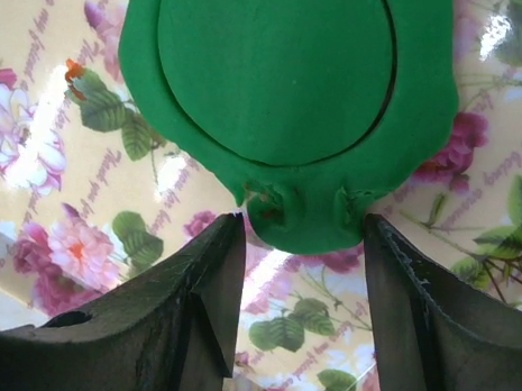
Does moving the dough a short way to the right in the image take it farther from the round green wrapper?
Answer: yes
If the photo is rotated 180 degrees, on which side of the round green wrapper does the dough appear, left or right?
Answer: left
